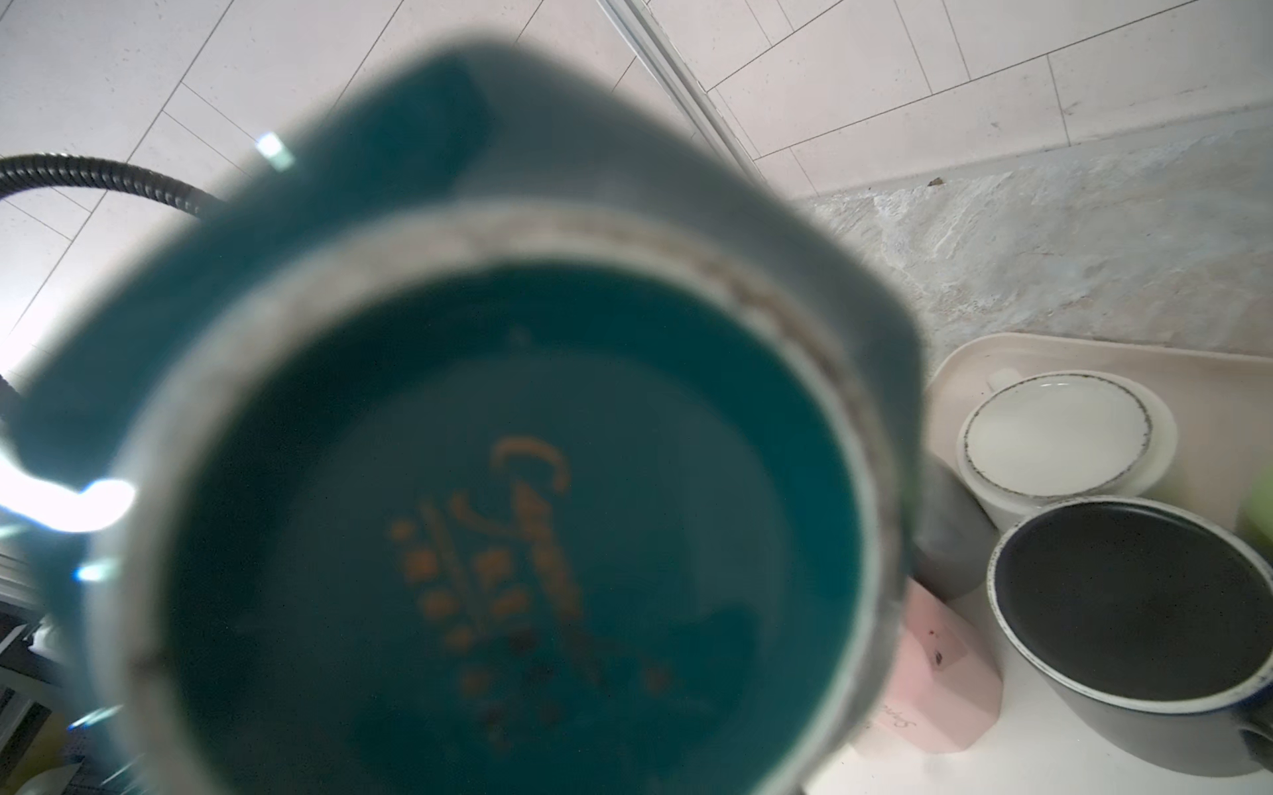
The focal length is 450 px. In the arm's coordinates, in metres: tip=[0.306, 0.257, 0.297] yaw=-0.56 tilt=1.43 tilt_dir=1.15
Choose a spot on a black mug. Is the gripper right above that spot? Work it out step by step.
Black mug: at (1129, 591)
Going straight down, the gripper lands: below the image
Offset right in the image ≈ 0.107 m
Offset up in the image ≈ 0.055 m
Image right, in the arm's axes = (cos(yaw), sin(yaw)) = (cos(-0.56), sin(-0.56)) = (0.847, -0.531)
Image up, in the arm's axes = (-sin(yaw), cos(yaw)) = (0.531, 0.847)
Move = offset right × image right + offset up × image up = 0.107 × (0.847, -0.531) + 0.055 × (0.531, 0.847) = (0.120, -0.010) m
Target = tip + move = (0.306, 0.257) + (0.120, -0.010) = (0.426, 0.247) m
Length of the move = √(0.120² + (-0.010)²) = 0.120 m
Lined up (within 0.02 m)? 0.120 ≥ 0.02, so no
